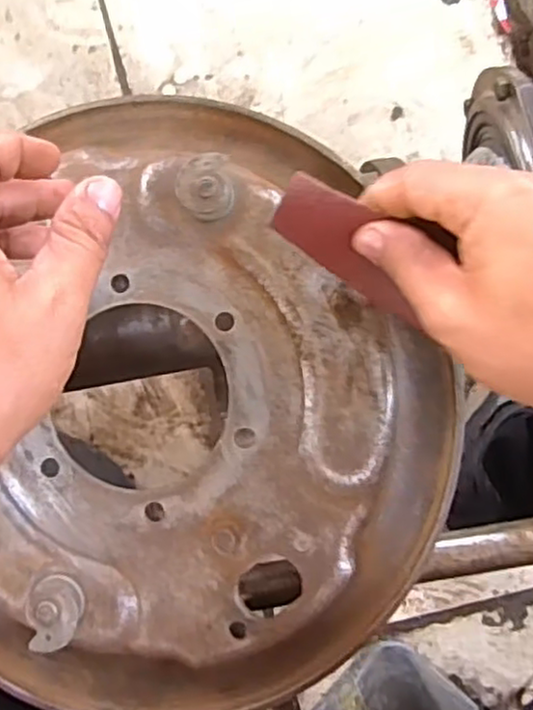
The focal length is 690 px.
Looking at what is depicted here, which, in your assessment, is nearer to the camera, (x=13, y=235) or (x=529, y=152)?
(x=13, y=235)

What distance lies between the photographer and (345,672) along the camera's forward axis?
687mm

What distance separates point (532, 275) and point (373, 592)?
0.178 m

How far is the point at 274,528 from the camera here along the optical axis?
0.339 metres

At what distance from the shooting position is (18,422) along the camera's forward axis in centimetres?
21.6

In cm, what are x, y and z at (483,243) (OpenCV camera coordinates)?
(7.5, -4.0, 24.9)

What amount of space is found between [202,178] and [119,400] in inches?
16.56

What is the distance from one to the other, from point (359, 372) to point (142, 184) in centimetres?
14.5

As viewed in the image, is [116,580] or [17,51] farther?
[17,51]

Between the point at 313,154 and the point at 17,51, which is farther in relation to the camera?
the point at 17,51

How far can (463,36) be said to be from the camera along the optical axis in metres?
0.716

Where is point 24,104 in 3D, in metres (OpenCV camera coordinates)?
(-0.262, -0.271, 0.704)

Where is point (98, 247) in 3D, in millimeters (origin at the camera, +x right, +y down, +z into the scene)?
(-62, -40, 248)

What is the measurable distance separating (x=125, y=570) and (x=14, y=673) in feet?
0.257

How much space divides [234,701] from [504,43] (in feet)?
2.182

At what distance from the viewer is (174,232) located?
344 millimetres

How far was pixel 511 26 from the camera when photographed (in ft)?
2.340

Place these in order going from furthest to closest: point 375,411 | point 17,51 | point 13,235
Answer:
point 17,51
point 375,411
point 13,235

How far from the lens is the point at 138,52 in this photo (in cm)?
71.0

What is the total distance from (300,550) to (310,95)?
0.527m

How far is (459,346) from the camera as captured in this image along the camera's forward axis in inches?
10.27

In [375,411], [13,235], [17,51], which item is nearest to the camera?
[13,235]

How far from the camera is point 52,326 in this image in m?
0.223
